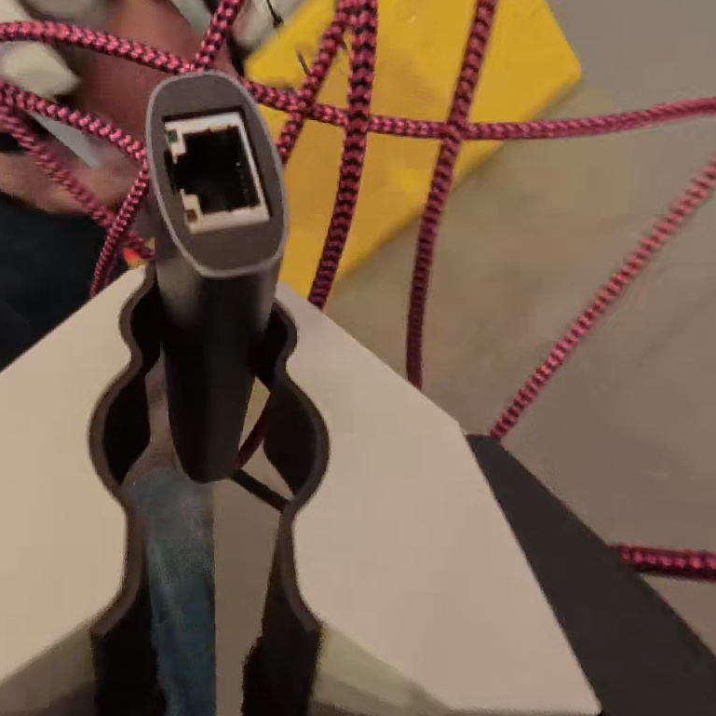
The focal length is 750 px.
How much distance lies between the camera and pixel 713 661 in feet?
0.247

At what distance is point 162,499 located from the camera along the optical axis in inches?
18.62

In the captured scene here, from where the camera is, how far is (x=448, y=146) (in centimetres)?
17.8

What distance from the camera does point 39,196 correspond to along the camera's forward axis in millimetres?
316

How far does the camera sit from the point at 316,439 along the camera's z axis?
9.6 centimetres

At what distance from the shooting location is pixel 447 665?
0.229 ft

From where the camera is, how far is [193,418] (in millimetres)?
129
